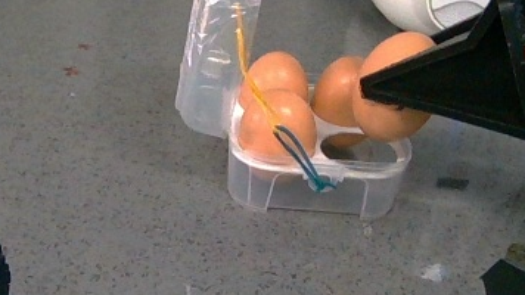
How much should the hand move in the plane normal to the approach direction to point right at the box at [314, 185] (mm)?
right by 54 millimeters, down by 104 millimeters

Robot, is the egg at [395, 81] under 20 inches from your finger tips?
yep

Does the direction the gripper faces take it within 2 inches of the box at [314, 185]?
nope

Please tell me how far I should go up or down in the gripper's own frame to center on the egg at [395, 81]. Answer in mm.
down by 47 millimeters

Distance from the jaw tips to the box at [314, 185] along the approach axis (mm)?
about 177 millimeters

